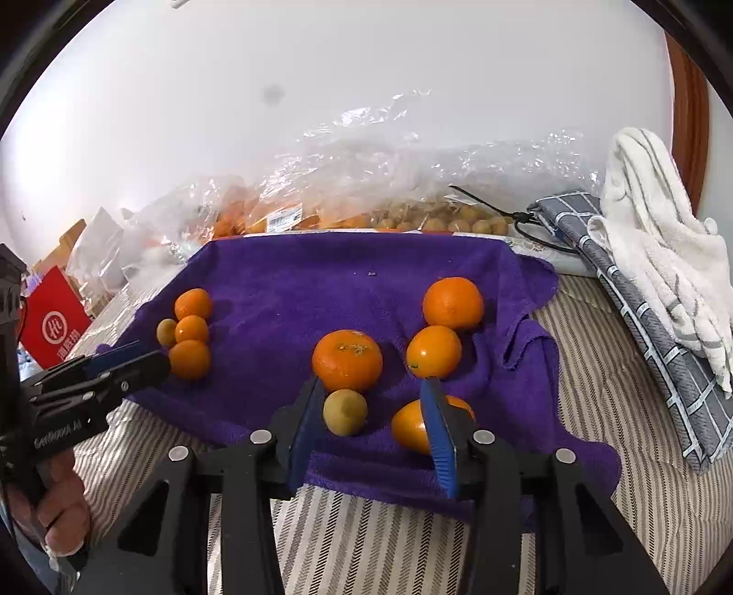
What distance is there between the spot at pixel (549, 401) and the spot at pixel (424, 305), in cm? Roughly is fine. 10
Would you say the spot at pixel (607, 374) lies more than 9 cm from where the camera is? yes
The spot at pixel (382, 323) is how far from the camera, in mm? 209
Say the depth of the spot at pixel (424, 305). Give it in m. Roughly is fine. 0.19
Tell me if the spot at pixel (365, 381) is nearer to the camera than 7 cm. no
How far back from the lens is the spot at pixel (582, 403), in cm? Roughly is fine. 14
